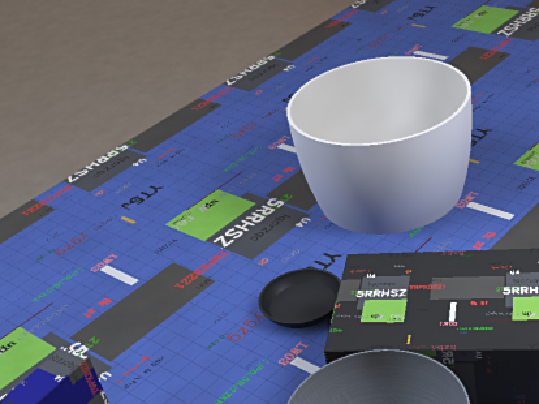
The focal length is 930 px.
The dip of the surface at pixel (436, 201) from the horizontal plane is 77°.
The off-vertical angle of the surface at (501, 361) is 0°.
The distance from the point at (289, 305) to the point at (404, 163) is 17.9 cm.
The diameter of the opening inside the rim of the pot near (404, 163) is 18.6 cm.
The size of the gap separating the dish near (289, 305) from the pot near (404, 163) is 7.8 cm.
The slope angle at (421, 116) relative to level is 81°.
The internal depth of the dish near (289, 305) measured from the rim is 1.1 cm.
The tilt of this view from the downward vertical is 58°.
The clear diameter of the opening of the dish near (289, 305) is 7.9 cm.
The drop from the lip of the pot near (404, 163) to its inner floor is 11.5 cm.
